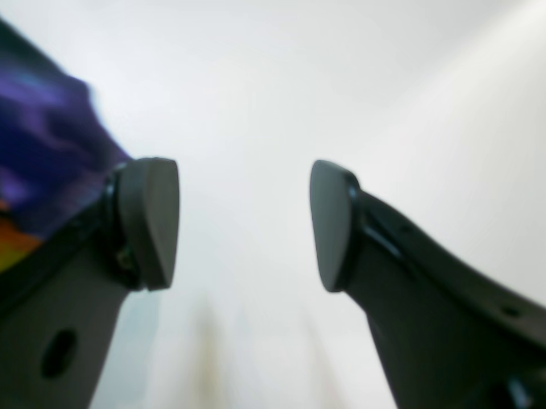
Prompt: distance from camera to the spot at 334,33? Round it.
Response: Maybe 25 centimeters.

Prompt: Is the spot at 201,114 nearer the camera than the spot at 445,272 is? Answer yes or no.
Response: no

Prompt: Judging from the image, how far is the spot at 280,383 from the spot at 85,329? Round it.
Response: Roughly 14 centimeters in a straight line.

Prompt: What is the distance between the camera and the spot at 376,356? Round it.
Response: Depth: 20 centimeters.

